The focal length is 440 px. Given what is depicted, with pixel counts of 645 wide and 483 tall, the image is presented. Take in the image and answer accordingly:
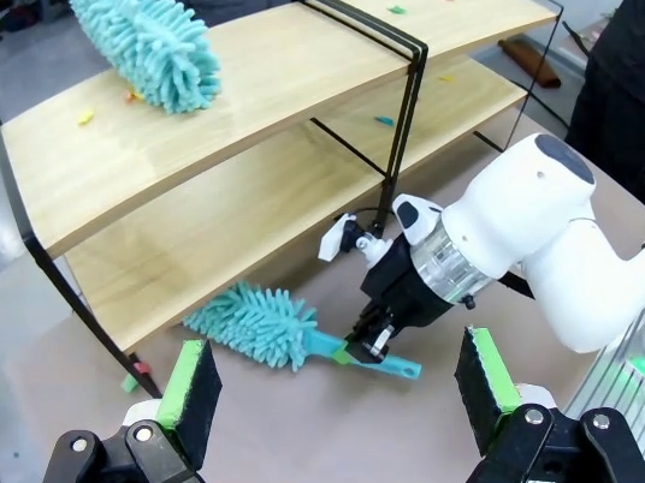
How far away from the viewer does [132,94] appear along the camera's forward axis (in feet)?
1.242

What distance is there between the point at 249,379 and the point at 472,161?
606 mm

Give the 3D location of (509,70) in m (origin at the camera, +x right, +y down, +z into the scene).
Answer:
(1.169, -1.077, 2.420)

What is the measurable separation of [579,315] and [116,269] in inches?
19.26

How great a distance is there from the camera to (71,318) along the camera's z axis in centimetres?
59.0

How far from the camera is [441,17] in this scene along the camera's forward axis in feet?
1.703

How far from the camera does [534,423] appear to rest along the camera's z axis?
0.089 metres

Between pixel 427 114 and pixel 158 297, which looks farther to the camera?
pixel 427 114

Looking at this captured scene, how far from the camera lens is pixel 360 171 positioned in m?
0.584

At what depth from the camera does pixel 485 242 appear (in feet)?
1.194

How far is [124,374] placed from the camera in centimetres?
55.0

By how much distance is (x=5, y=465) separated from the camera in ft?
3.513

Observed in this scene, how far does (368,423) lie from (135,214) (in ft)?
1.323

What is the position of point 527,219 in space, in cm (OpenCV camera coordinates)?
(17.2, -1.8, 33.9)

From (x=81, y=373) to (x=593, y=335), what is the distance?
2.089 feet

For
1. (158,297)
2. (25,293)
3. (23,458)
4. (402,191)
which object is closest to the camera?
(158,297)

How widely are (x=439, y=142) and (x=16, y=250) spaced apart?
5.895 feet

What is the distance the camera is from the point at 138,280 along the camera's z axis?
0.464 m

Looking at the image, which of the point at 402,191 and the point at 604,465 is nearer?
the point at 604,465

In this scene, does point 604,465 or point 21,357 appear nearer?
point 604,465

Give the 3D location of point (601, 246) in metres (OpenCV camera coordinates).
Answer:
(0.247, 0.006, 0.334)

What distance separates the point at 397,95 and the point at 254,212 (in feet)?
1.116

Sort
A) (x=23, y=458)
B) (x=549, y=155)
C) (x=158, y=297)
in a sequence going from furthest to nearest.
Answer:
(x=23, y=458)
(x=158, y=297)
(x=549, y=155)
